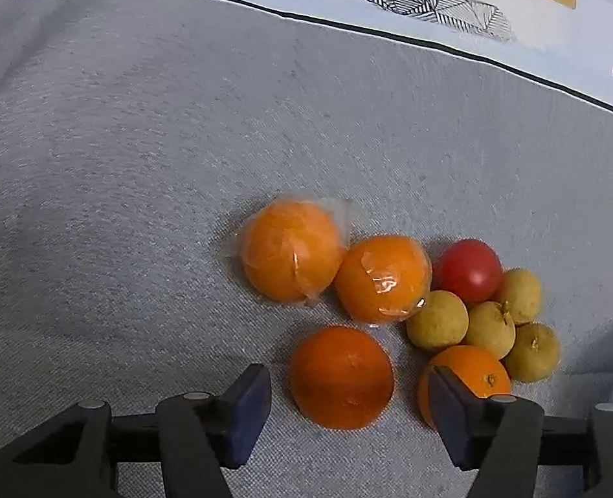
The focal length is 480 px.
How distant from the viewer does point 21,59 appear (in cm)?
20.7

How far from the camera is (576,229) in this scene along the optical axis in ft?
0.834

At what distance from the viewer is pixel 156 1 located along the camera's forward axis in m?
0.237

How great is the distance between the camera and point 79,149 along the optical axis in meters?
0.198

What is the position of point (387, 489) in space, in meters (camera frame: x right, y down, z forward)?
(0.030, 0.095, 0.173)

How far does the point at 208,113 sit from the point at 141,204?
5.7cm

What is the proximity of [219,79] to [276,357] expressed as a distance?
14.0cm

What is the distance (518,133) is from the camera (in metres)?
0.272

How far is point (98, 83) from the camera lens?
212 millimetres

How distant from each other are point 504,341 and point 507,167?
11.1 cm

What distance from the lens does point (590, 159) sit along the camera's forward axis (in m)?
0.281

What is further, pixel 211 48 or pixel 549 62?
pixel 549 62

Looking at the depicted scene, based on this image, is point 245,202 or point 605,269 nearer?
point 245,202

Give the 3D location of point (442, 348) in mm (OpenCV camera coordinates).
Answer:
(56, 42, 192)

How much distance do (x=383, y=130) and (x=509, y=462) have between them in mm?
201

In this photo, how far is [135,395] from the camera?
0.166 m

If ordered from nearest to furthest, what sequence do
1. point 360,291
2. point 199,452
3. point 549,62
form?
point 199,452 → point 360,291 → point 549,62

